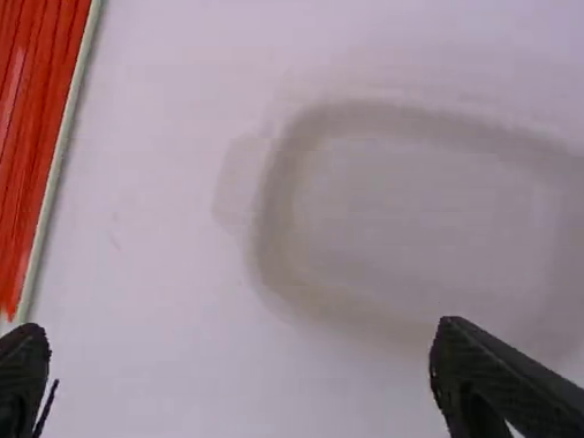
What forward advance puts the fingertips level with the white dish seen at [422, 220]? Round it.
17 centimetres
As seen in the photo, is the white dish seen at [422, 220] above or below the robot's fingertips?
Above
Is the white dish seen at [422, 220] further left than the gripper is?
No
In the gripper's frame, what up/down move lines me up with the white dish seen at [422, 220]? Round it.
7 centimetres down
